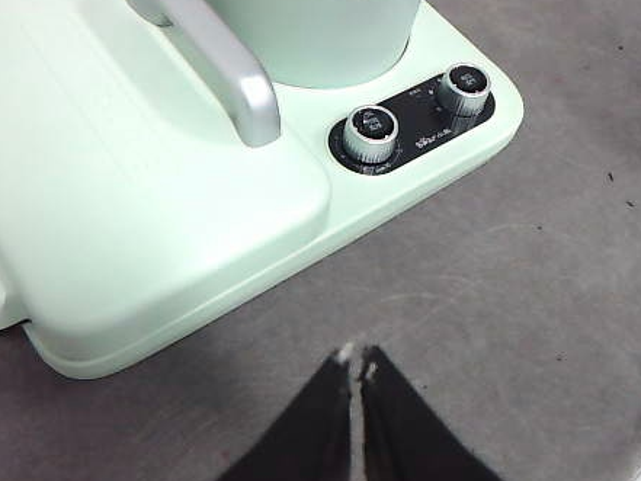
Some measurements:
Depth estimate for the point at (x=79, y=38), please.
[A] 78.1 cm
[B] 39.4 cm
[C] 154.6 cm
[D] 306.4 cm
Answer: B
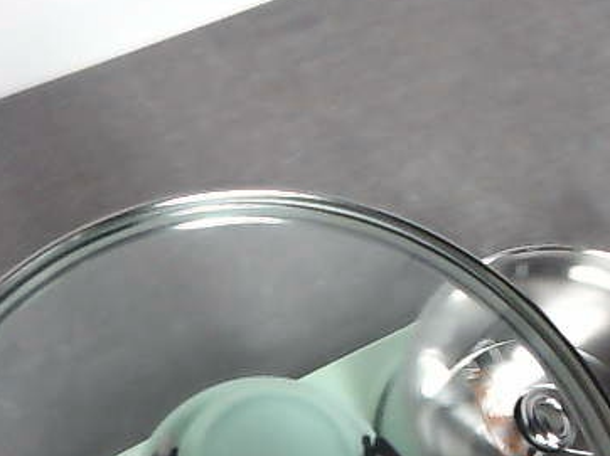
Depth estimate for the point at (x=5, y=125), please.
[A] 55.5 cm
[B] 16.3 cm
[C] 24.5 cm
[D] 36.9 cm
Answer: A
